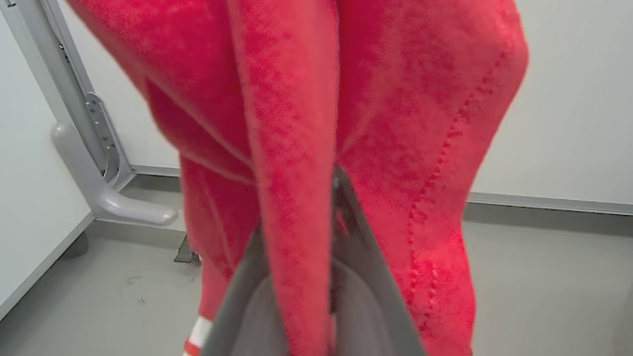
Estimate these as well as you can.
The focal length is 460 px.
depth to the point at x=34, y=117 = 653 millimetres
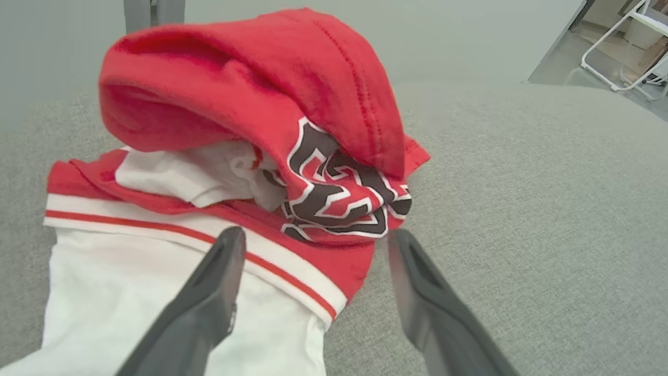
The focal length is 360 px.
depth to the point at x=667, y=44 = 2841 millimetres
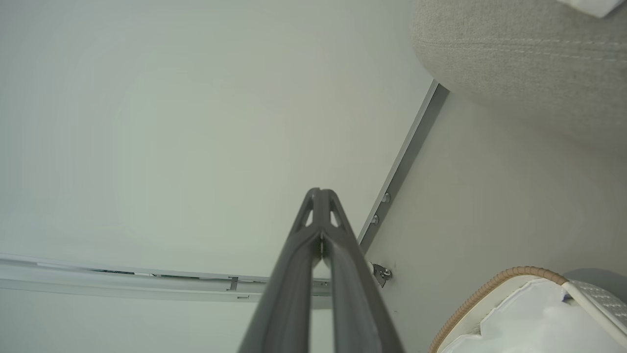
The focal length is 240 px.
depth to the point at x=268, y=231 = 793 millimetres
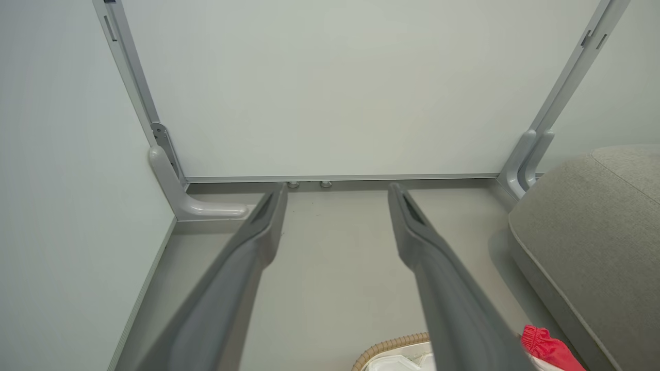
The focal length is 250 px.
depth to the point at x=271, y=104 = 559 millimetres
